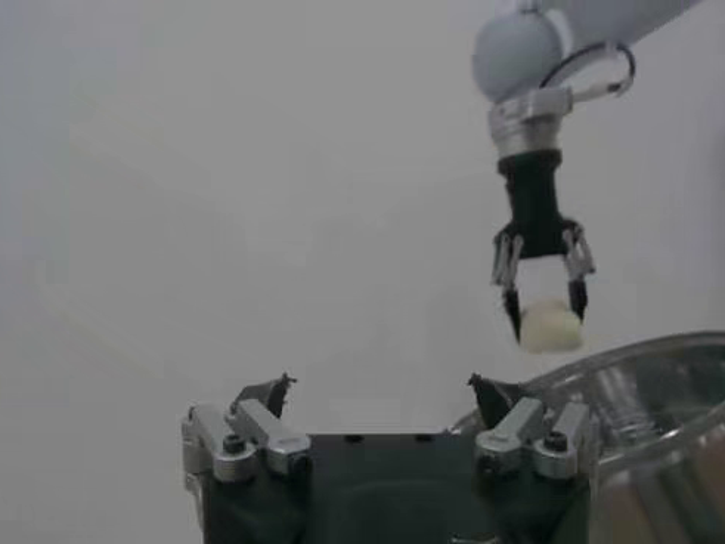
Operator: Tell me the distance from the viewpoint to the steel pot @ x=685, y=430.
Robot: 11.3 in
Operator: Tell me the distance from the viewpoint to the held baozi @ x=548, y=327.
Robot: 18.8 in
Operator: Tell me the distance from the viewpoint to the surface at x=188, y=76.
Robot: 28.9 in
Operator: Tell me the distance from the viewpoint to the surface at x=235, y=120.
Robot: 29.4 in
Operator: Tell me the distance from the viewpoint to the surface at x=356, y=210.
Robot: 30.3 in
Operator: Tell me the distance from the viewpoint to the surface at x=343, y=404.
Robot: 28.4 in
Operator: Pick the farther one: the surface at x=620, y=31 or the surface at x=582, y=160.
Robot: the surface at x=582, y=160
